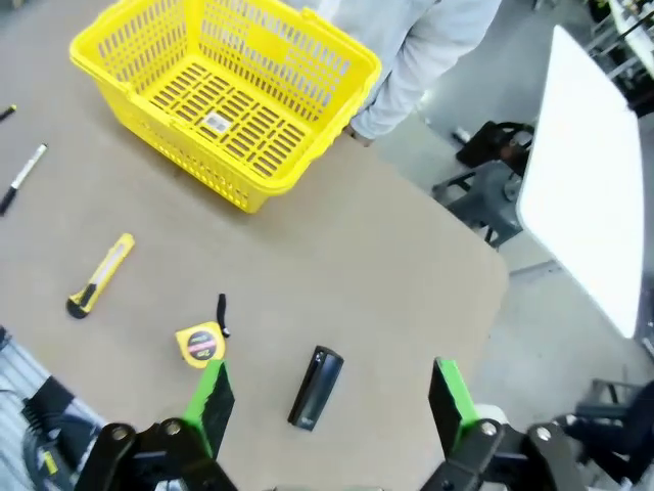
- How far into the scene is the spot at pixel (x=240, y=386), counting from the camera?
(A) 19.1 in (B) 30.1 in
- (A)
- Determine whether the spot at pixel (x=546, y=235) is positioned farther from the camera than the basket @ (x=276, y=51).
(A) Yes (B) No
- (A)
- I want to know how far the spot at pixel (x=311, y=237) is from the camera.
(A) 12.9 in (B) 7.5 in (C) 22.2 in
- (C)
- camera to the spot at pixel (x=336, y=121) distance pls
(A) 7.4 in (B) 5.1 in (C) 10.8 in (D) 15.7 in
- (D)
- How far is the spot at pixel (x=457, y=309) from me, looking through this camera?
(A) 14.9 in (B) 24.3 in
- (B)
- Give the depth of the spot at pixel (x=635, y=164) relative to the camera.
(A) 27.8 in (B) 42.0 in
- (B)
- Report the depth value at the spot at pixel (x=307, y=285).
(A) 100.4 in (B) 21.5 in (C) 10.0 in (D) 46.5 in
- (B)
